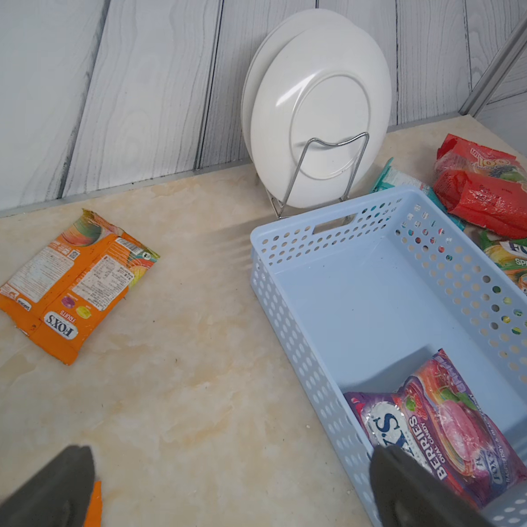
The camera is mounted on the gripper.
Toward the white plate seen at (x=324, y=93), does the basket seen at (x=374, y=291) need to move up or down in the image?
up
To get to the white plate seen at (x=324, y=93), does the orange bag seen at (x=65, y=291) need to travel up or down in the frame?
up
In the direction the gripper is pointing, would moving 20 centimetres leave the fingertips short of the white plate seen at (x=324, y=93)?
yep
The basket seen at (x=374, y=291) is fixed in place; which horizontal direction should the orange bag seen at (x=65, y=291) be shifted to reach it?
right
